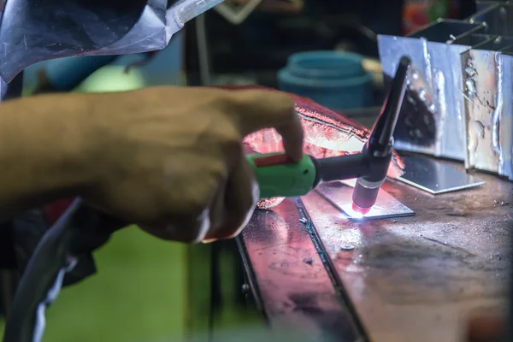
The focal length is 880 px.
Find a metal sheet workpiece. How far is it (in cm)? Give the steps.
Location: (375, 211)
Edge pixels: (317, 191), (413, 215)
Size in the image = √((413 - 317)² + (215 - 191)²) = 99 px
Physical size ≈ 9.0 cm
Depth = focal length × physical size / size in the image = 880 × 9.0 / 99 = 80.0 cm
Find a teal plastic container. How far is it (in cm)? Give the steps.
Location: (327, 79)
Edge pixels: (280, 69), (371, 88)
Size in the image = √((371 - 280)² + (88 - 69)²) = 93 px
Physical size ≈ 12.9 cm
Depth = focal length × physical size / size in the image = 880 × 12.9 / 93 = 122.1 cm
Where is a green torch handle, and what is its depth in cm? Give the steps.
Location: (283, 174)
Edge pixels: (254, 169), (315, 180)
Size in the image = √((315 - 254)² + (180 - 169)²) = 62 px
Physical size ≈ 4.6 cm
Depth = focal length × physical size / size in the image = 880 × 4.6 / 62 = 65.3 cm
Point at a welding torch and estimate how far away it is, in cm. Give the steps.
Location: (341, 166)
Edge pixels: (261, 197), (396, 123)
Size in the image = √((396 - 261)² + (197 - 123)²) = 154 px
Physical size ≈ 12.2 cm
Depth = focal length × physical size / size in the image = 880 × 12.2 / 154 = 69.7 cm
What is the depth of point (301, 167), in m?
0.662
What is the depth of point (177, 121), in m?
0.585
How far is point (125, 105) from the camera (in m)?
0.592
